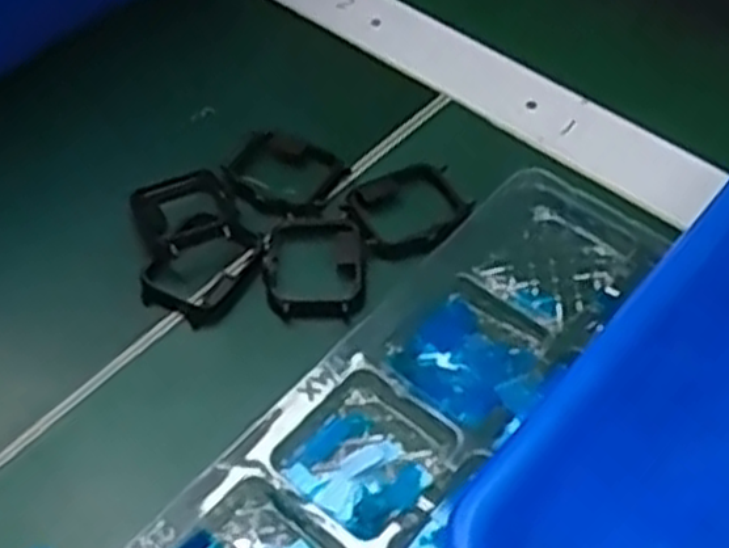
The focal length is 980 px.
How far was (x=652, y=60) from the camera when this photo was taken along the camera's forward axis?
1334 mm

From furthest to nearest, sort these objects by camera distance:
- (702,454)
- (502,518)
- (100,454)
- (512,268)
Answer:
(512,268) → (100,454) → (702,454) → (502,518)

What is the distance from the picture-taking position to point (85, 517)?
1.023ft

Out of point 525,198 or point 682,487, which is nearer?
point 682,487

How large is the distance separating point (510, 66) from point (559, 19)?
0.960 m

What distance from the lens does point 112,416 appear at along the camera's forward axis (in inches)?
13.33

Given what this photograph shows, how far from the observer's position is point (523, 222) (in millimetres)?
384

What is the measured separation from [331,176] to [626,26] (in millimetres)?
1047

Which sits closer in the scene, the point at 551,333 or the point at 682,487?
the point at 682,487

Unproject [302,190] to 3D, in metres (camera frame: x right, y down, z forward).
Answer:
(-0.025, -0.034, 0.396)

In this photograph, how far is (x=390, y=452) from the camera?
325 millimetres

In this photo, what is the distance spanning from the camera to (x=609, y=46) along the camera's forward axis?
4.431ft

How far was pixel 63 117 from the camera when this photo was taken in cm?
44.9

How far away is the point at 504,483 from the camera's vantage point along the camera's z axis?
0.879ft

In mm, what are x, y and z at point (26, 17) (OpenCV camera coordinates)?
(-148, -112, 423)

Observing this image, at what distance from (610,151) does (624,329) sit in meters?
0.142

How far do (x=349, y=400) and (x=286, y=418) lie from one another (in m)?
0.024

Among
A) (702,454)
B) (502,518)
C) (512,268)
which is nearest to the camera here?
(502,518)

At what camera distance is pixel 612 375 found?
0.296 meters

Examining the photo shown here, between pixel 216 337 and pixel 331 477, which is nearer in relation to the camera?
pixel 331 477

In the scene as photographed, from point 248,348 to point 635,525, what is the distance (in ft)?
0.479

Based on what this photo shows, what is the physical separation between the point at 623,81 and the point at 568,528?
1.186m

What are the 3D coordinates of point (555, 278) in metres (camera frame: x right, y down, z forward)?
(0.071, 0.002, 0.371)
